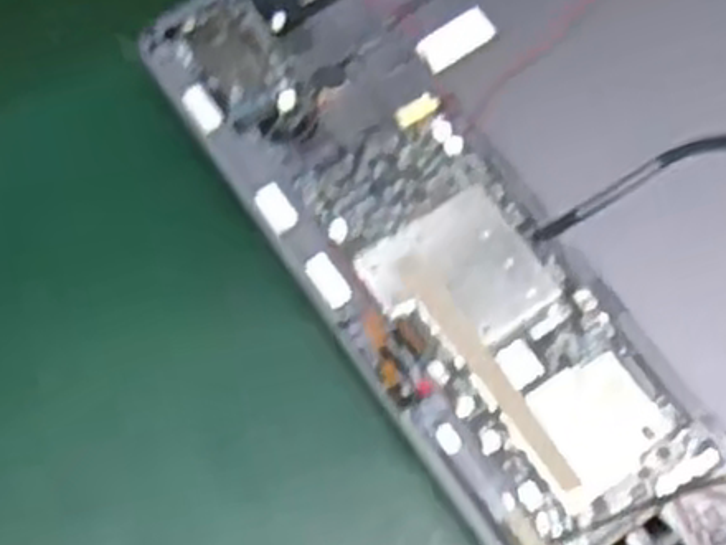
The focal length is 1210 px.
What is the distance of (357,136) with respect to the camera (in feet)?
1.072

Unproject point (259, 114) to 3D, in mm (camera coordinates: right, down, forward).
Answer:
(-27, -43, 331)

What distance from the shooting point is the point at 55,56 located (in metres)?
0.394

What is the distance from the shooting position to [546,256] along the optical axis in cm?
30.8

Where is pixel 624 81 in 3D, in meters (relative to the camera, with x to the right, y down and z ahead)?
(0.073, -0.053, 0.327)

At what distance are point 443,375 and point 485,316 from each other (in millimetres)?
19

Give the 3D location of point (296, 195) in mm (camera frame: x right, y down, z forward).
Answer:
(-17, -20, 322)

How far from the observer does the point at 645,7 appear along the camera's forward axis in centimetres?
33.3

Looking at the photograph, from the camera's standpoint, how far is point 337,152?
32.5 cm

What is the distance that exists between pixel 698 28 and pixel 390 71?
87mm

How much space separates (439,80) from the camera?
13.04 inches

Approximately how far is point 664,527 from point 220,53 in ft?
0.572

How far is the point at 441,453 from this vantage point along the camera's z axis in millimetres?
291

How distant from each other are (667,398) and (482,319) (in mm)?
50

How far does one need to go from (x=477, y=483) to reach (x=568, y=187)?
8.3 centimetres

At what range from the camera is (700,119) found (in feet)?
1.050

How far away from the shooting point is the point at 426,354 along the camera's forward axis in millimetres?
302
